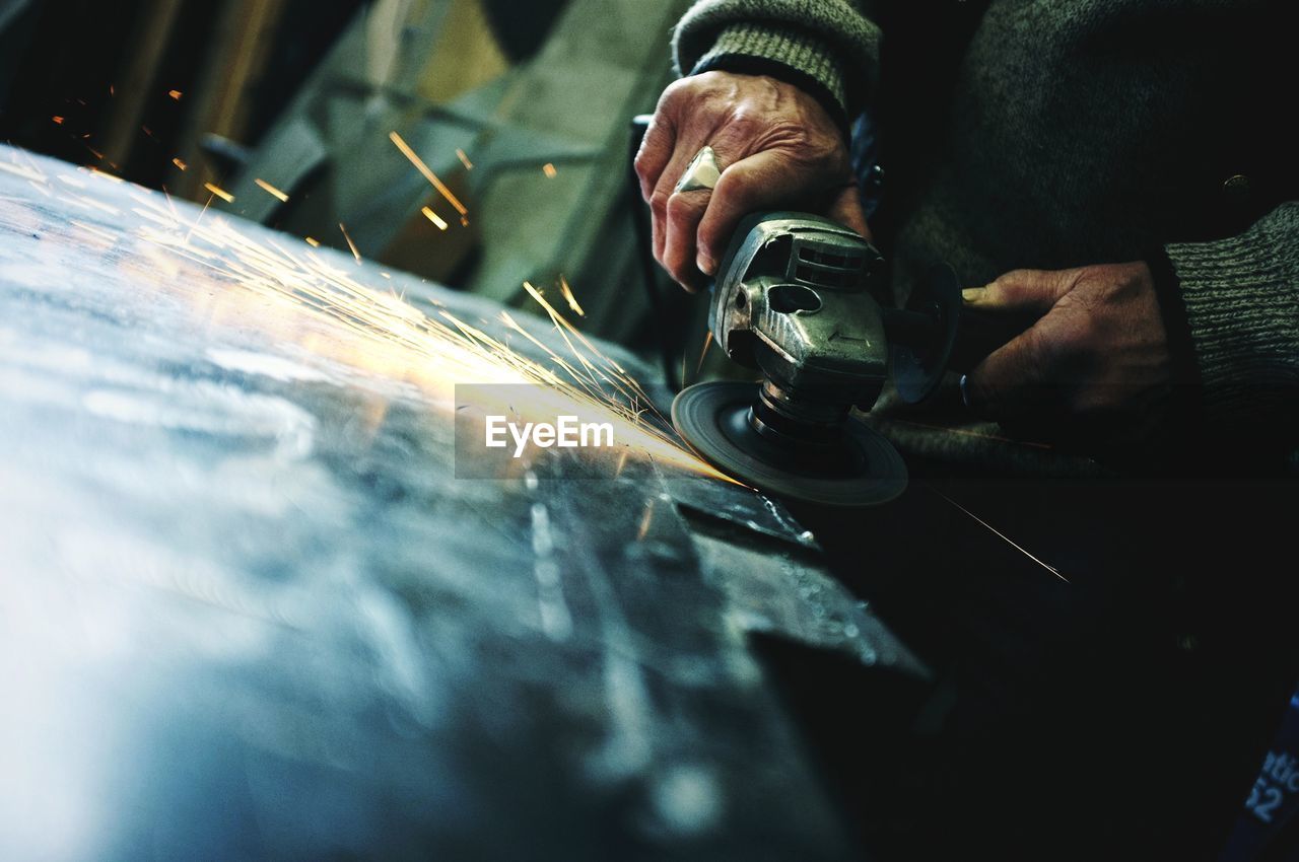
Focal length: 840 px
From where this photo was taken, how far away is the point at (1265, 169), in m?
0.424 m
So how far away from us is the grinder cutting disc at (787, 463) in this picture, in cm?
41.8 cm
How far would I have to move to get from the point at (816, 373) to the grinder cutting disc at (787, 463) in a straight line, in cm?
6.1 cm
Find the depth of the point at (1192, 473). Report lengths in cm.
42.9 cm
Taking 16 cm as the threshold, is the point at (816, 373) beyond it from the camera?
yes
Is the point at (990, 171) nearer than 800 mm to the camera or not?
yes
